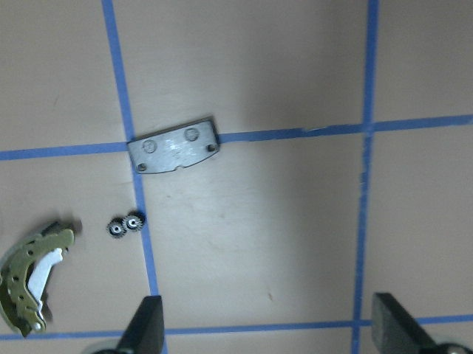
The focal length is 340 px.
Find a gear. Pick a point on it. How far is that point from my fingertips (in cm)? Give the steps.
Where the fingertips would meet: pixel (265, 301), depth ≈ 16.0 cm
Gear: pixel (134, 223), depth ≈ 37.7 cm
Forward = object depth - fingertip depth = 37.7 - 16.0 = 21.7 cm
Right of the fingertips ≈ -12.7 cm
Down from the fingertips ≈ -0.8 cm
Distance = sqrt(forward^2 + right^2 + down^2) = sqrt(21.7^2 + (-12.7)^2 + (-0.8)^2) = 25.2 cm
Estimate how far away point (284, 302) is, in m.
0.41
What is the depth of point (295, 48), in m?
0.32
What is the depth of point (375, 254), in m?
0.39
